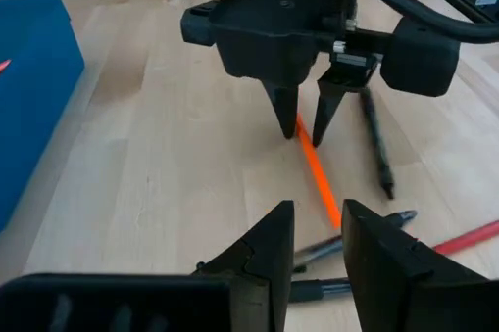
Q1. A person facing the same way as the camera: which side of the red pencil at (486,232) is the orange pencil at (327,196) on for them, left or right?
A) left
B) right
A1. A)

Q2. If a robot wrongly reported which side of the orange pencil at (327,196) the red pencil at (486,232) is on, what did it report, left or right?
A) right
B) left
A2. B)

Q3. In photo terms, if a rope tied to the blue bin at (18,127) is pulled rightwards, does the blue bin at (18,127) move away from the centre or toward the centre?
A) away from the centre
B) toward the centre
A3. B)

